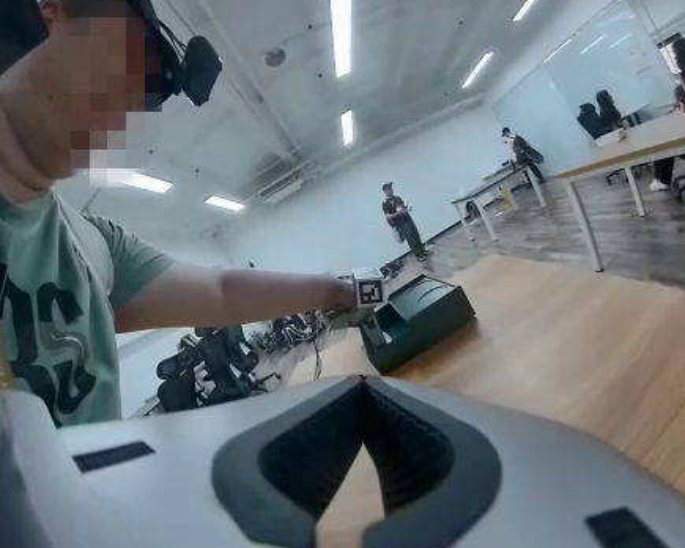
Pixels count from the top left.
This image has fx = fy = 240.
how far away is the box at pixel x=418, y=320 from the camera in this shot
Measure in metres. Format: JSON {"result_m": 0.482}
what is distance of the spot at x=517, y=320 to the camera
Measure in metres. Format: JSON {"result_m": 0.379}
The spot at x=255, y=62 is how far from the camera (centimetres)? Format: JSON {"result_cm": 227.8}
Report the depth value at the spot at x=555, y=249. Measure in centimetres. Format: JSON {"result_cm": 174.4}
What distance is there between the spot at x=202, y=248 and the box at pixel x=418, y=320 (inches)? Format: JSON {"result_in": 226.6}
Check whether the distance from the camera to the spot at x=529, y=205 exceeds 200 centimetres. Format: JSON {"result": true}
